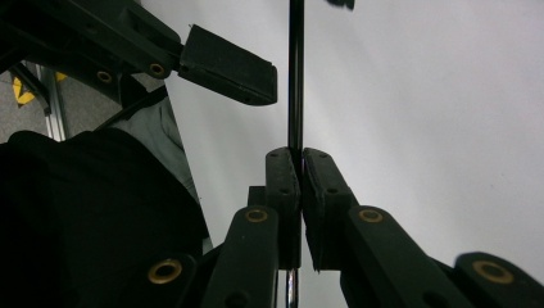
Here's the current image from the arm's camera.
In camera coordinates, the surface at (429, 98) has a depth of one hundred ninety-two millimetres.
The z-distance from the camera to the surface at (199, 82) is one hundred thirteen millimetres.
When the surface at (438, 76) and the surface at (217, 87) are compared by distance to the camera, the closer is the surface at (217, 87).
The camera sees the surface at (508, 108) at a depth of one hundred seventy-eight millimetres.
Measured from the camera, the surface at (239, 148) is two hundred twenty-five millimetres away.
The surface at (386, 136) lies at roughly one hundred ninety-six millimetres from the camera.
